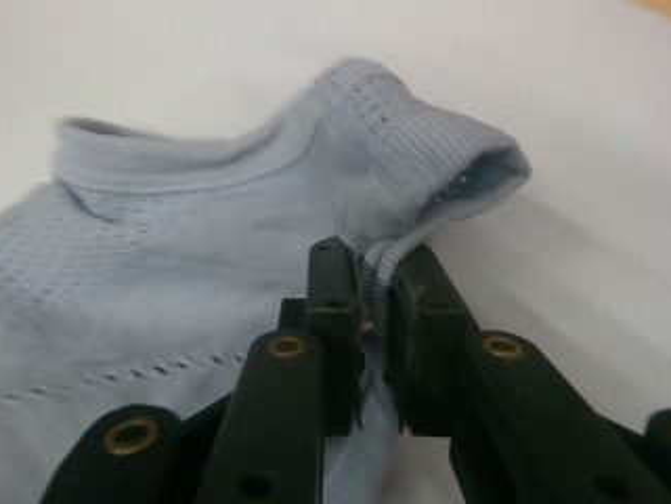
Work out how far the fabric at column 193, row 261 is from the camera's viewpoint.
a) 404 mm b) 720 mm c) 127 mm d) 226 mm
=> c
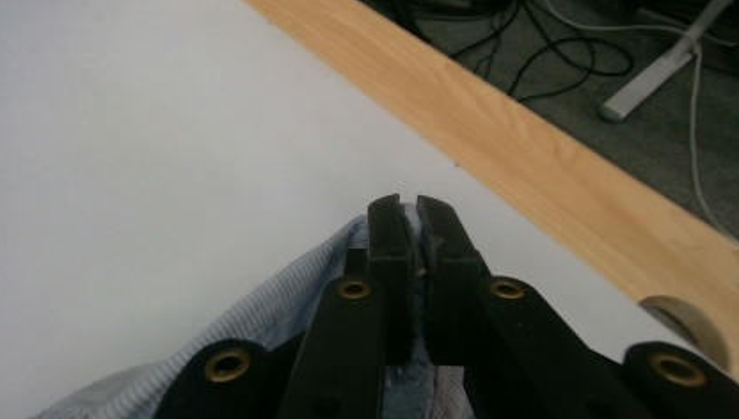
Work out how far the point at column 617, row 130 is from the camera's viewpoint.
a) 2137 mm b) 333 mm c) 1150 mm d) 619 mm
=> c
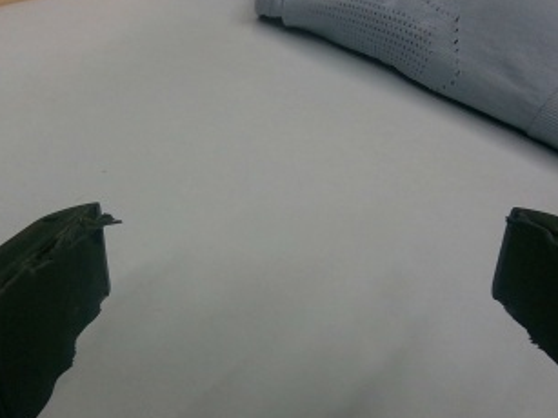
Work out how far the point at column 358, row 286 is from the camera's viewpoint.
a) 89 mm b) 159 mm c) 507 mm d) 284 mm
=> b
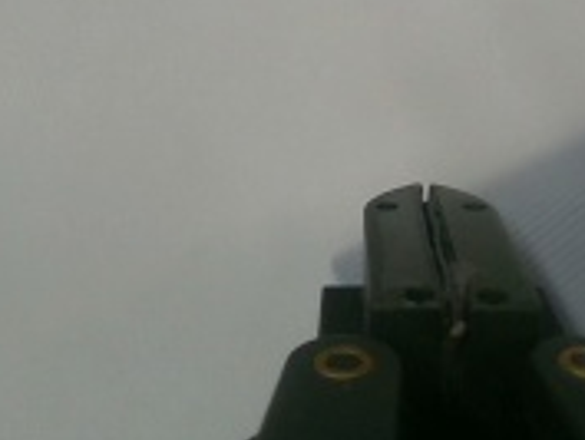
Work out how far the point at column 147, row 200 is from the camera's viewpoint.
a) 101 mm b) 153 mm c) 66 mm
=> b
